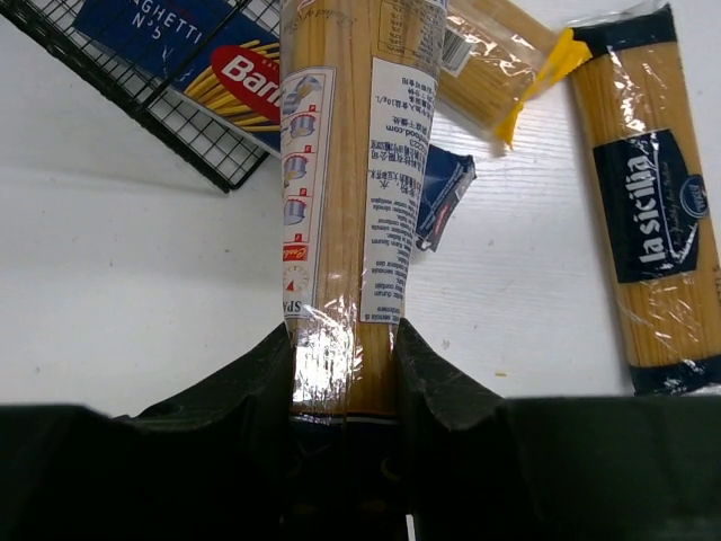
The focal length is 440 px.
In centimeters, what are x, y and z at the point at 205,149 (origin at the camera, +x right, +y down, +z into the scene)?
(-11.6, -9.4, 32.3)

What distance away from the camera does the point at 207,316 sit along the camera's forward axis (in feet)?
1.065

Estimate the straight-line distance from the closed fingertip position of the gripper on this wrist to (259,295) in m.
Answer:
0.191

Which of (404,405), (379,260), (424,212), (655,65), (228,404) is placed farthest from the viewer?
(655,65)

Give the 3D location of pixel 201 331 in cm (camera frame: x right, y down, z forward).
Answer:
(-12.0, 4.1, 32.4)

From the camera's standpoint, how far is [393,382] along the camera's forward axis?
11.9 centimetres

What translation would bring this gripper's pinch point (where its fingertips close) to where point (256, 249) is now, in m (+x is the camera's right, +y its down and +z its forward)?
(-0.073, -0.036, 0.176)

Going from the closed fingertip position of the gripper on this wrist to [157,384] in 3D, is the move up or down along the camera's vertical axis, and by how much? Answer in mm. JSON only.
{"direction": "down", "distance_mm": 64}

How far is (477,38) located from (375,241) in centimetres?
23.7

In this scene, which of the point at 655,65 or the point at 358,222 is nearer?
the point at 358,222

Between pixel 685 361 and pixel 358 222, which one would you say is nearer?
pixel 358 222

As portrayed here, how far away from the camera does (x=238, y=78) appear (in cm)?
27.6

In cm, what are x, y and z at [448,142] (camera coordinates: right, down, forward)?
(6.4, -10.1, 33.1)

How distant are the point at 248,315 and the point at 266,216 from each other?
7.4 centimetres

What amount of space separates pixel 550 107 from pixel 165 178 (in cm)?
29.4

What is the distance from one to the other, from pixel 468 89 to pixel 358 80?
7.82 inches

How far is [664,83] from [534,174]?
0.104 metres

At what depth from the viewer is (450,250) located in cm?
33.3

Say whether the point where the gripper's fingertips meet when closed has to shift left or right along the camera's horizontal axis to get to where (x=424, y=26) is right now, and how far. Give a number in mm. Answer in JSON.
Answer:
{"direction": "right", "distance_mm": 25}

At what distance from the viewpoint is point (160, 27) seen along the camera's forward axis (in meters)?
0.278

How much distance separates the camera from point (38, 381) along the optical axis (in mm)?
319

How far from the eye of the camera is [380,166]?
0.427 ft

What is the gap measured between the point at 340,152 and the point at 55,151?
0.291 metres

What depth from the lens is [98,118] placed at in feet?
1.039

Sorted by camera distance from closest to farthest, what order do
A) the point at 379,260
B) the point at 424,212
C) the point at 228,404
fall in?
the point at 228,404, the point at 379,260, the point at 424,212

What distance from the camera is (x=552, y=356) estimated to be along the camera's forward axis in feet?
1.110

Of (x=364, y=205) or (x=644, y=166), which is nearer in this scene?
(x=364, y=205)
